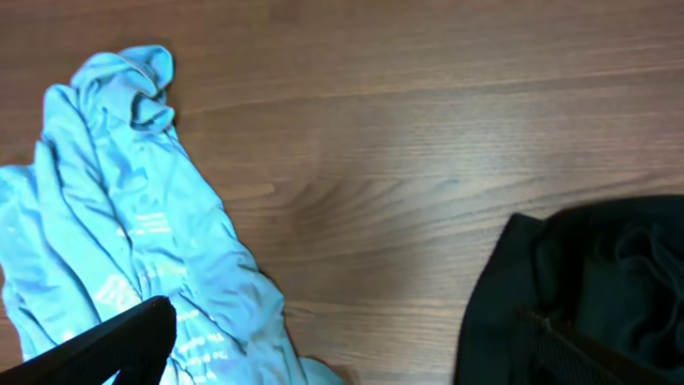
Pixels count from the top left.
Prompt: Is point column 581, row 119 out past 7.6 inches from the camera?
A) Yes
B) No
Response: A)

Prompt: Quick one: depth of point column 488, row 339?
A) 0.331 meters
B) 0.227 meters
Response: A)

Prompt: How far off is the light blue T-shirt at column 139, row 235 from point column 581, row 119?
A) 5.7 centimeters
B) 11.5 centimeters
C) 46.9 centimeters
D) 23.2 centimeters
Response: C)

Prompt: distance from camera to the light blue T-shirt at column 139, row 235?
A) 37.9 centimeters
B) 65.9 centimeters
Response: A)

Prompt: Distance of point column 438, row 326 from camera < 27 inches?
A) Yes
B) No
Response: A)

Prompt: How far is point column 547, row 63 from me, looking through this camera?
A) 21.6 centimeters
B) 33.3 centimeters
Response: B)

